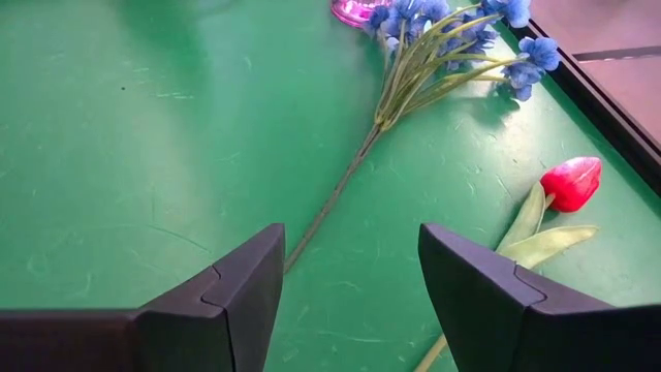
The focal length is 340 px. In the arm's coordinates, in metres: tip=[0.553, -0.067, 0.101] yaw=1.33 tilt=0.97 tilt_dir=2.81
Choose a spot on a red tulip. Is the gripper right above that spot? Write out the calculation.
Red tulip: at (570, 183)
Spot straight below the gripper: (326, 311)
Error right in the picture ≈ 0.164 m
Error up in the picture ≈ 0.082 m
Picture right, in the arm's axes = (cos(yaw), sin(yaw)) = (cos(1.33), sin(1.33)) = (0.238, 0.971)
Picture up, in the arm's axes = (-sin(yaw), cos(yaw)) = (-0.971, 0.238)
Move = error right · picture right + error up · picture up = 0.164 · (0.238, 0.971) + 0.082 · (-0.971, 0.238) = (-0.041, 0.179) m
New position = tip + move = (0.553, -0.067) + (-0.041, 0.179) = (0.512, 0.112) m
Length of the move = √((-0.041)² + 0.179²) = 0.184 m
Lined up (within 0.02 m)? 0.184 ≥ 0.02, so no
